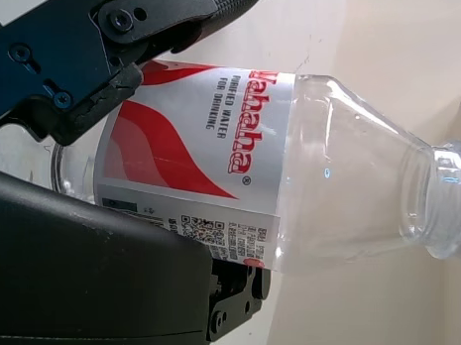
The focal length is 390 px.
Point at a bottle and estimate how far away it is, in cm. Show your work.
Location: (273, 168)
Edge pixels: (267, 267), (285, 73)
Size in the image = √((285 − 267)² + (267 − 73)²) = 195 px
Real size ≈ 4.9 cm
Distance = focal length × real size / size in the image = 390 × 4.9 / 195 = 9.8 cm
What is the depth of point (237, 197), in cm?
9.2
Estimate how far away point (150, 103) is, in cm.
10.1
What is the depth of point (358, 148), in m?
0.095
